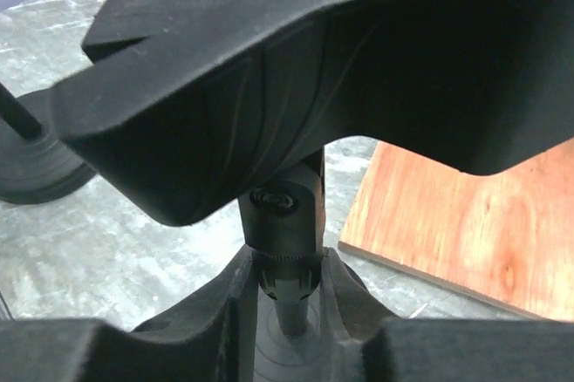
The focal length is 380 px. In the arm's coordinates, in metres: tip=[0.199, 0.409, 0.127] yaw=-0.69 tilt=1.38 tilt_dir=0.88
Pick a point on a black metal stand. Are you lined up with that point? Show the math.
Black metal stand: at (30, 170)
Where the gripper would land, going straight down: (301, 319)
Offset right in the picture ~ -0.210 m
Offset up in the picture ~ 0.110 m
Picture right, in the arm's axes = (cos(yaw), sin(yaw)) = (cos(-0.69), sin(-0.69)) = (0.771, -0.637)
Picture up, in the arm's axes = (-sin(yaw), cos(yaw)) = (0.637, 0.771)
Move = offset right * picture right + offset up * picture up = -0.210 * (0.771, -0.637) + 0.110 * (0.637, 0.771) = (-0.092, 0.219) m
Goal = tip + move = (0.199, 0.409) + (-0.092, 0.219) = (0.107, 0.628) m
Distance to move = sqrt((-0.092)**2 + 0.219**2) = 0.238 m
Lined up (within 0.02 m)? 0.238 >= 0.02, so no
